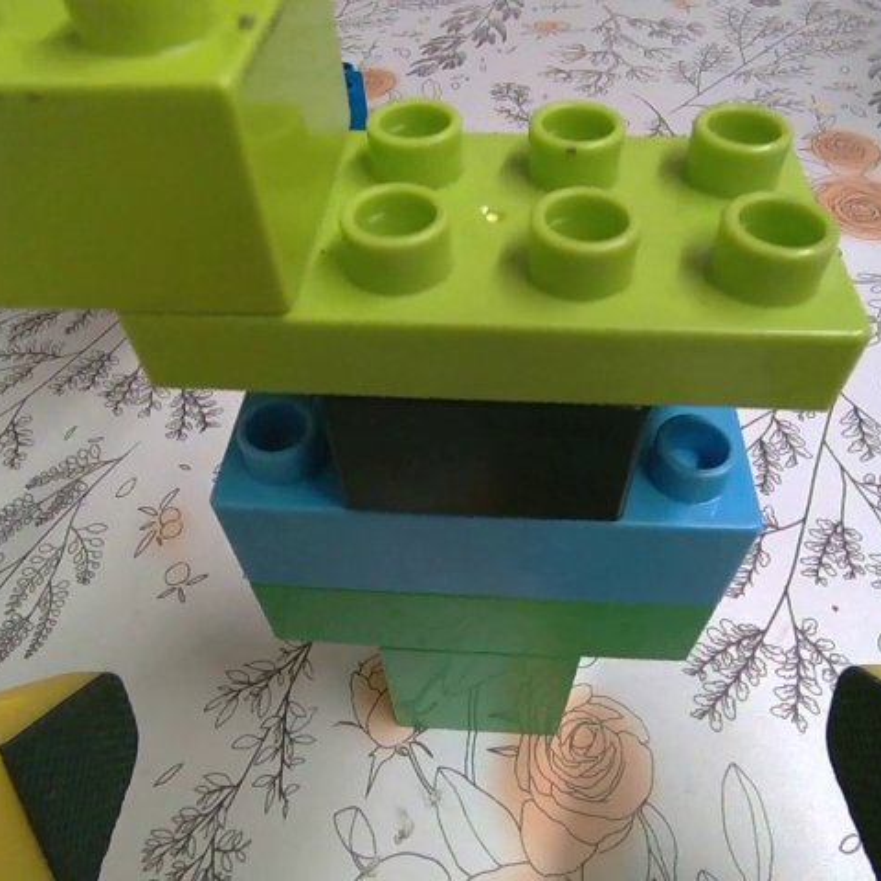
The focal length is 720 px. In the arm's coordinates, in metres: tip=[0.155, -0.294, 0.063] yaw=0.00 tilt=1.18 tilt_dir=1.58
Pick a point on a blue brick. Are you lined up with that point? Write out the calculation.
Blue brick: pixel (672, 551)
Spot straight below the gripper: (483, 807)
Offset right in the picture ≈ 0.022 m
Offset up in the picture ≈ 0.007 m
Picture right, in the arm's axes = (cos(yaw), sin(yaw)) = (cos(0.00), sin(0.00)) = (1.000, 0.000)
Picture up, in the arm's axes = (-sin(yaw), cos(yaw)) = (0.000, 1.000)
Move = offset right × picture right + offset up × picture up = 0.022 × (1.000, 0.000) + 0.007 × (0.000, 1.000) = (0.022, 0.007) m
Target = tip + move = (0.155, -0.294) + (0.022, 0.007) = (0.177, -0.287) m
Distance to move = √(0.022² + 0.007²) = 0.023 m
Lined up (within 0.02 m)? 0.023 ≥ 0.02, so no
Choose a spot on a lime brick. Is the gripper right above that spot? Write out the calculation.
Lime brick: pixel (131, 155)
Spot straight below the gripper: (483, 807)
Offset right in the picture ≈ -0.021 m
Offset up in the picture ≈ 0.009 m
Picture right, in the arm's axes = (cos(yaw), sin(yaw)) = (cos(0.00), sin(0.00)) = (1.000, 0.000)
Picture up, in the arm's axes = (-sin(yaw), cos(yaw)) = (0.000, 1.000)
Move = offset right × picture right + offset up × picture up = -0.021 × (1.000, 0.000) + 0.009 × (0.000, 1.000) = (-0.021, 0.009) m
Target = tip + move = (0.155, -0.294) + (-0.021, 0.009) = (0.134, -0.285) m
Distance to move = √((-0.021)² + 0.009²) = 0.023 m
Lined up (within 0.02 m)? 0.023 ≥ 0.02, so no
